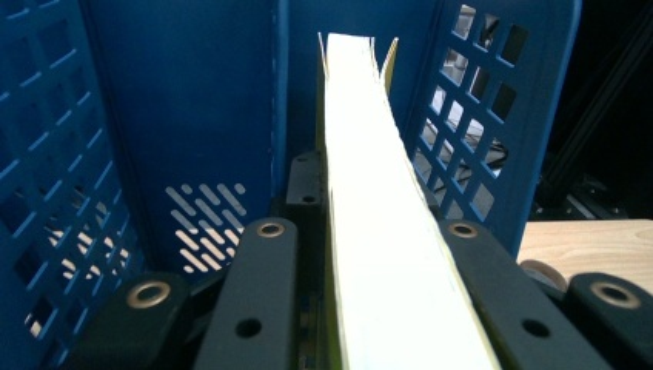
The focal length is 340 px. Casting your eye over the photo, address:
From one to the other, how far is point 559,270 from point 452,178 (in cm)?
31.5

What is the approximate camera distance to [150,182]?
200 mm

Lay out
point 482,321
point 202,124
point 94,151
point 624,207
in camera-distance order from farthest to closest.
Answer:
point 624,207, point 202,124, point 94,151, point 482,321

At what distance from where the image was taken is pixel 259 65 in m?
0.167

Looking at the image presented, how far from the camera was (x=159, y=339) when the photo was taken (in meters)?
0.053

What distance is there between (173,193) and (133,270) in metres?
0.050

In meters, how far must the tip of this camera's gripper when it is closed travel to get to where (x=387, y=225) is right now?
0.038

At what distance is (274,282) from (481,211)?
0.346 ft

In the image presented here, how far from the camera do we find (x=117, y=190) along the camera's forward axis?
0.176m

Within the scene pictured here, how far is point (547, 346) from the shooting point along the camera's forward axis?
51mm

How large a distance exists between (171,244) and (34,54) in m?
0.147

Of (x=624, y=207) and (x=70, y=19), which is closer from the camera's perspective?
(x=70, y=19)

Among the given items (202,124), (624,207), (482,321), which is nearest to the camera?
(482,321)

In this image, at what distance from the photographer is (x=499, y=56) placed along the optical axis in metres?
0.124

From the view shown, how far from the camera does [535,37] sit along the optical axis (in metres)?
0.106

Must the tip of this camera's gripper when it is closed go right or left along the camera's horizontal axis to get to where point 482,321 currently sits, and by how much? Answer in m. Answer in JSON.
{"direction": "right", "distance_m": 0.022}

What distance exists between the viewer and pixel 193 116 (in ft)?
0.587

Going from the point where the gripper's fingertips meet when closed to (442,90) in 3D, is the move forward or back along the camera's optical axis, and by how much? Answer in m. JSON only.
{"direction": "forward", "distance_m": 0.058}

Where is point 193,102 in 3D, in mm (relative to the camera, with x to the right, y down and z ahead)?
(-70, -43, 174)

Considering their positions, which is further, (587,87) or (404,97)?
(587,87)

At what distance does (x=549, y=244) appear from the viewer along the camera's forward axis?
0.407 metres

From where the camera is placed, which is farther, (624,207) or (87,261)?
(624,207)

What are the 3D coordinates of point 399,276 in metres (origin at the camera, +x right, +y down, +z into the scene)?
(0.014, 0.017, 0.064)

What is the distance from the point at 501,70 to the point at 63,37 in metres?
0.168

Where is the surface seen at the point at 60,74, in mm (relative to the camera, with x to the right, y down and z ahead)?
(-101, -42, 126)

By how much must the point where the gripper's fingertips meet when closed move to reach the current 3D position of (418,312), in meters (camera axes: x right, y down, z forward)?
(0.011, 0.027, -0.050)

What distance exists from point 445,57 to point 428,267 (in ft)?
0.418
